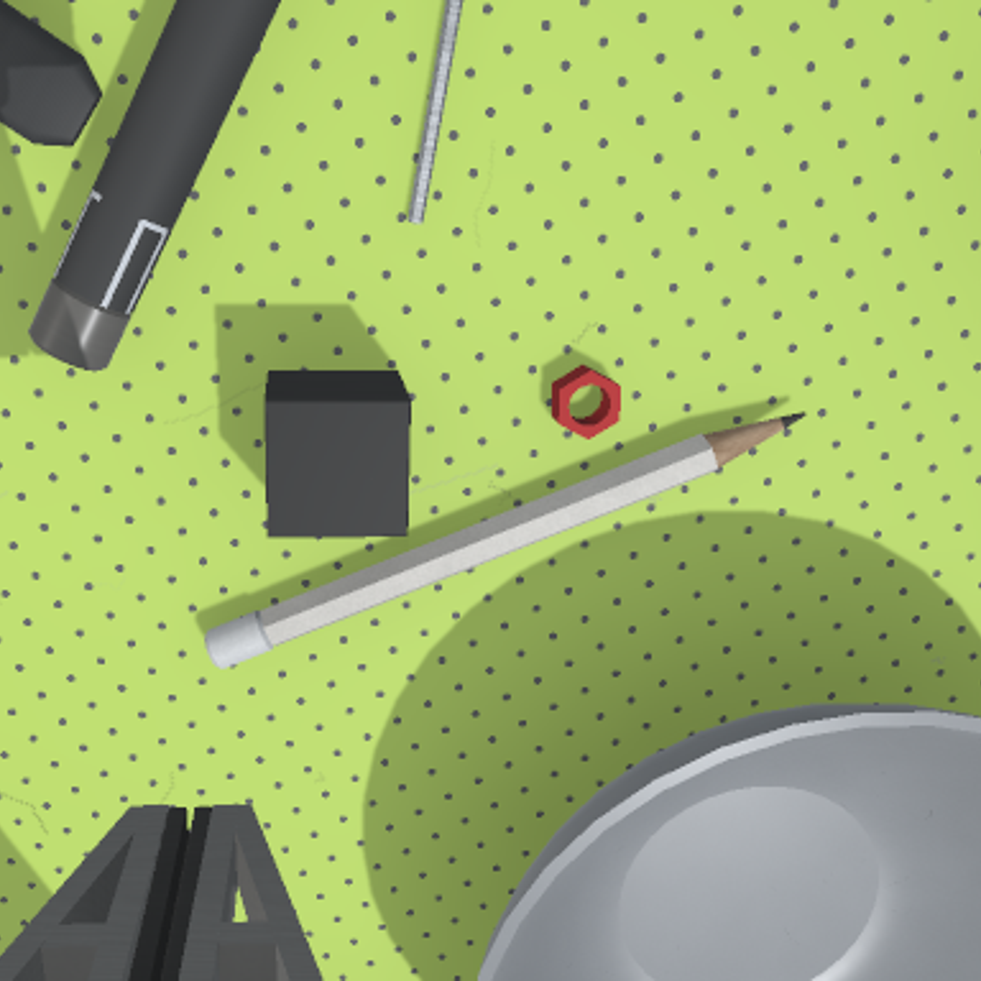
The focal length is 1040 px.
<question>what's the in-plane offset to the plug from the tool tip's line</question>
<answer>Left: 41 millimeters, then up: 100 millimeters</answer>
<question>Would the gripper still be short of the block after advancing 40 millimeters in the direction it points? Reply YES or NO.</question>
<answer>YES</answer>
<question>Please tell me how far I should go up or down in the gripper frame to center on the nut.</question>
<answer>Up: 32 millimeters</answer>
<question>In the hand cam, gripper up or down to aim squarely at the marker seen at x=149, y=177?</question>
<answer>Up</answer>
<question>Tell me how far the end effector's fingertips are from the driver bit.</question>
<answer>Approx. 138 millimeters</answer>
